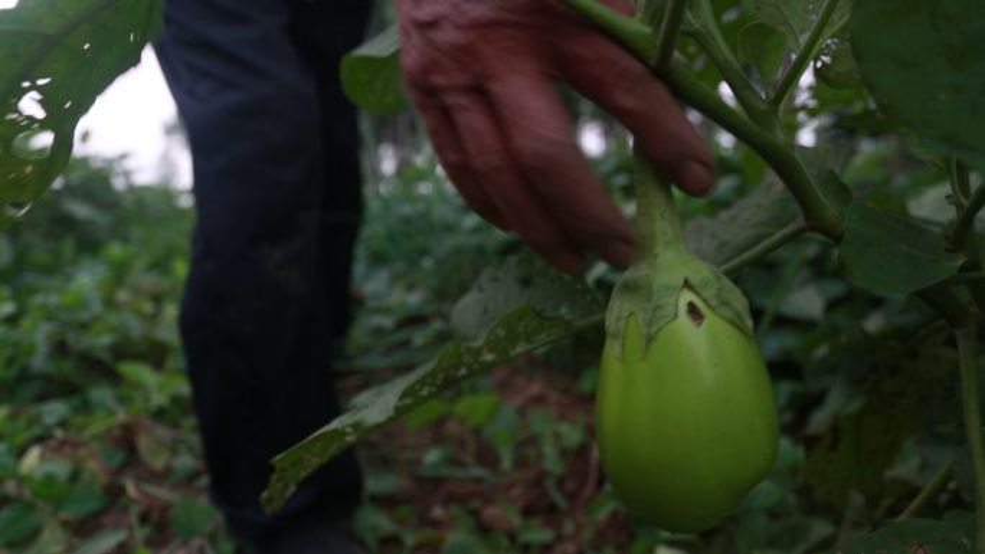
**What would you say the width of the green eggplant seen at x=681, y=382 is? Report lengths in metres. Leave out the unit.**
0.06

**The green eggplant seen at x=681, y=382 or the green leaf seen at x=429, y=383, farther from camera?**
green leaf

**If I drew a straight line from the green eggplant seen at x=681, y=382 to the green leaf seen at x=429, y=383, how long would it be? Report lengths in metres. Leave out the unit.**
0.15

